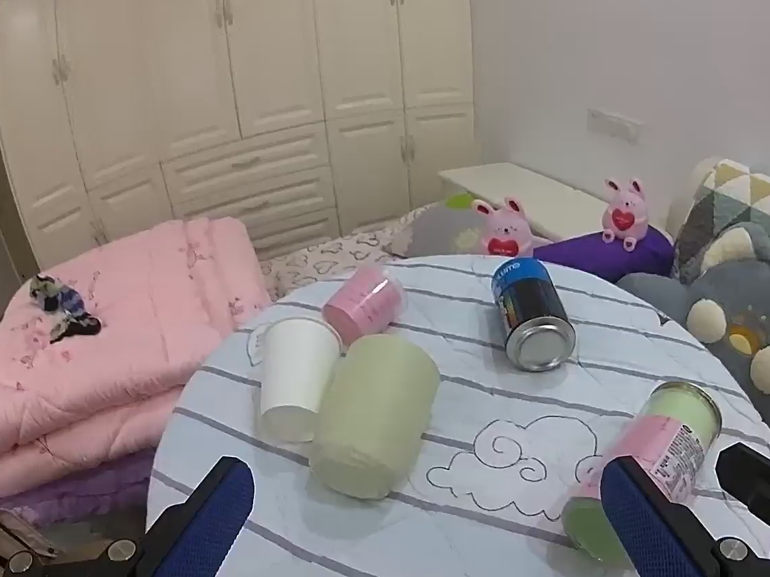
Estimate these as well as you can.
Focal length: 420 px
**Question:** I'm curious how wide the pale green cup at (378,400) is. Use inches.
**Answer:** 2.9 inches

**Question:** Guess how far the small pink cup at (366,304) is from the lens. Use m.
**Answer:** 0.401 metres

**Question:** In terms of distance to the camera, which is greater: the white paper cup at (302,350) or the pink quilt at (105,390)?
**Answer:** the pink quilt

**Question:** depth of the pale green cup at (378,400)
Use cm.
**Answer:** 27.7 centimetres

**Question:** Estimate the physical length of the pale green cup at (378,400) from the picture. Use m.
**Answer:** 0.119 metres

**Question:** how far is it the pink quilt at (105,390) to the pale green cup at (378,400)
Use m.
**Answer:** 0.690 metres

